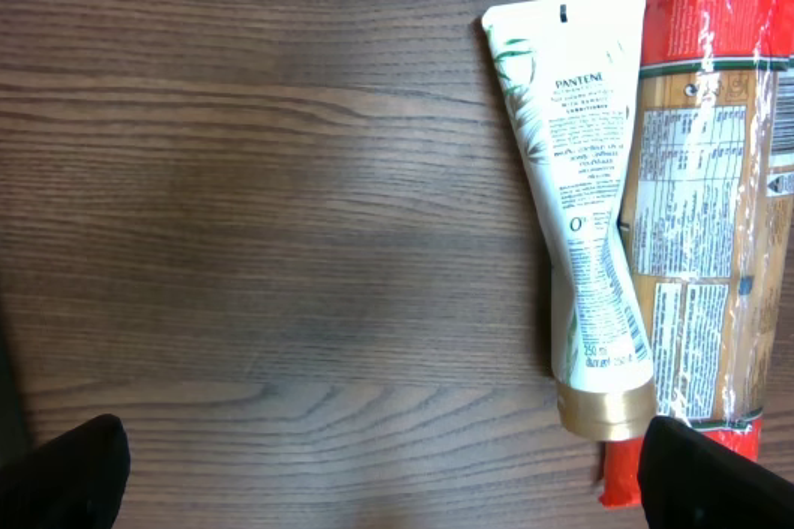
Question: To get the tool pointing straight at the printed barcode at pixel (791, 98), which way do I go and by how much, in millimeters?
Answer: 191 to the right, 46 up

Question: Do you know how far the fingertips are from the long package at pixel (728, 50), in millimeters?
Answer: 243

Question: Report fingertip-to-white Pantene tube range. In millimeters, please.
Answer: 205

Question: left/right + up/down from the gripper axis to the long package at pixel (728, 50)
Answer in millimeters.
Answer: 160 to the right, 66 up

